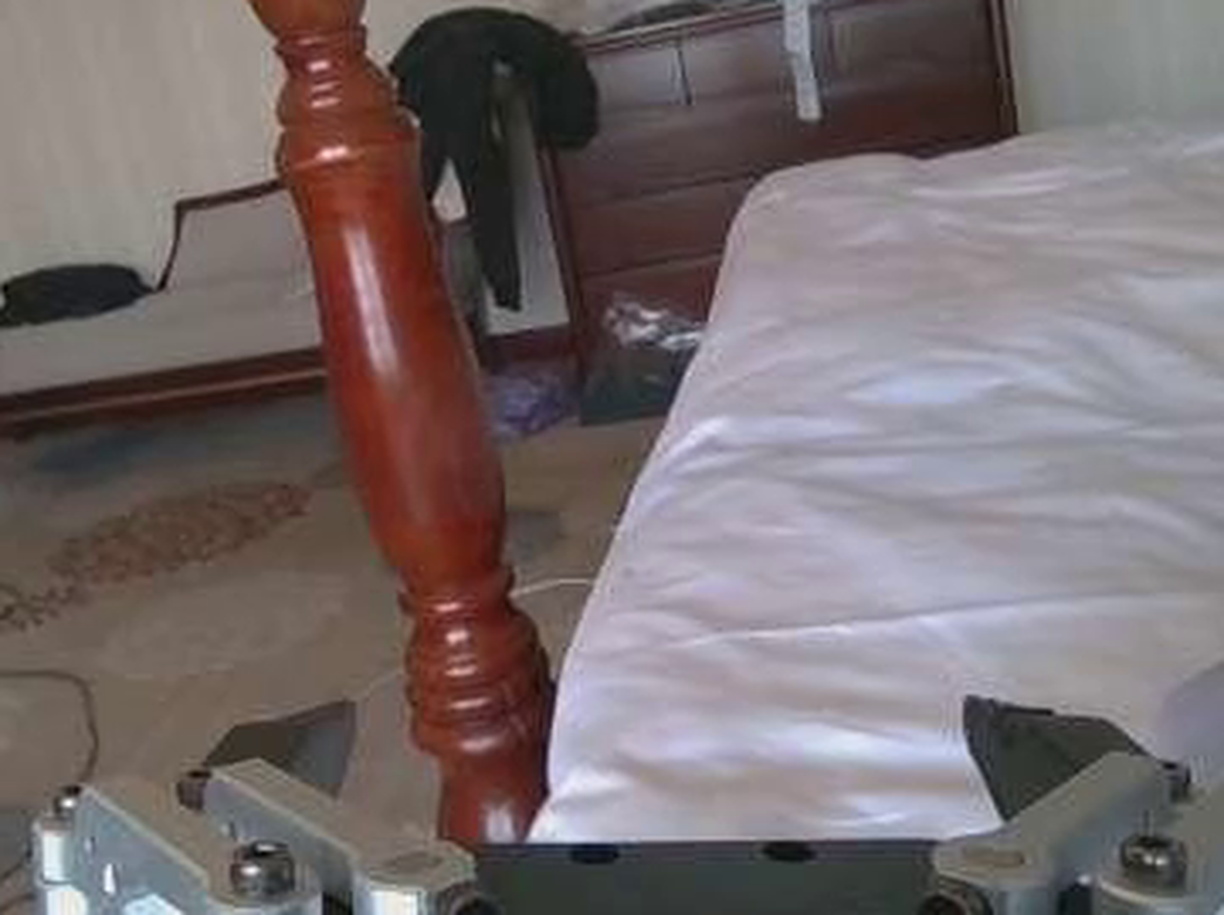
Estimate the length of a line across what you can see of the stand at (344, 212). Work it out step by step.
Actual size ≈ 7.7 cm
Endpoints: (299, 223), (425, 193)
Apparent size = √((425 − 299)² + (223 − 193)²) = 130 px
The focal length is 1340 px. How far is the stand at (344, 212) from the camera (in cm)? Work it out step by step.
Distance from the camera = focal length × actual size / apparent size = 1340 × 7.7 / 130 = 79.4 cm
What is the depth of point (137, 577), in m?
2.715
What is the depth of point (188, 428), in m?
3.906
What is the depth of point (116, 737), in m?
2.019
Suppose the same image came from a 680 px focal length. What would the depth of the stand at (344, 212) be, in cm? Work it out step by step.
Distance from the camera = focal length × actual size / apparent size = 680 × 7.7 / 130 = 40.3 cm
